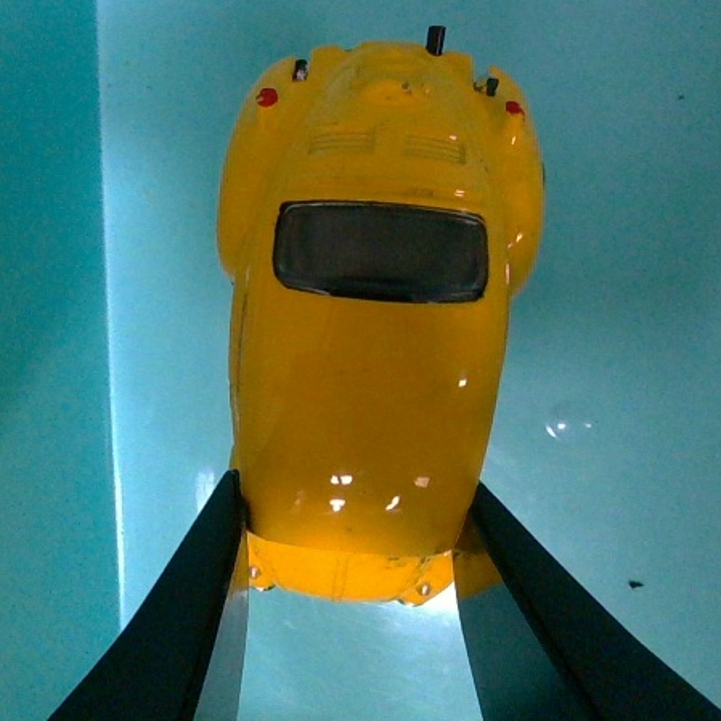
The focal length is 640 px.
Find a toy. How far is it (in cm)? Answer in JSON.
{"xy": [382, 190], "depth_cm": 7.8}
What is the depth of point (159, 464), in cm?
16.6
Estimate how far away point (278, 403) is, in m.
0.083
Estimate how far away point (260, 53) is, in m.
0.137
